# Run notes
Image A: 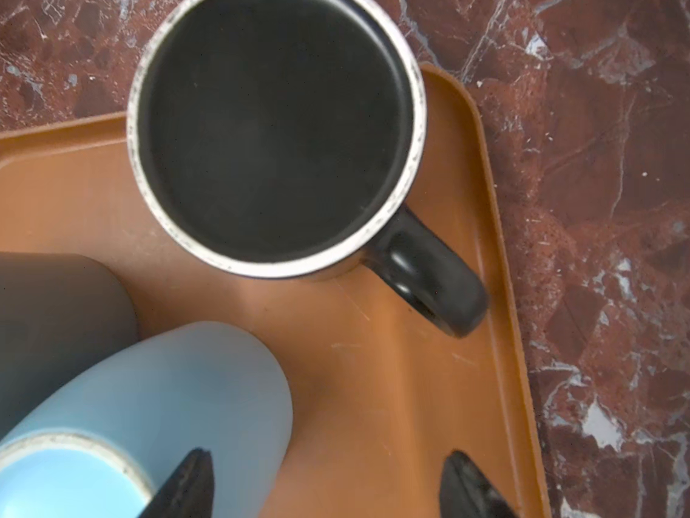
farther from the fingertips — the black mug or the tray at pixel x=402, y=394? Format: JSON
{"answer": "tray"}
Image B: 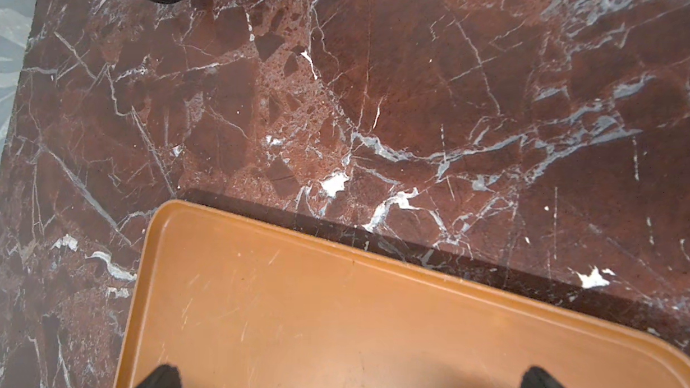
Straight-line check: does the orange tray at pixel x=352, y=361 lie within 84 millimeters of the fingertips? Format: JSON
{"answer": false}
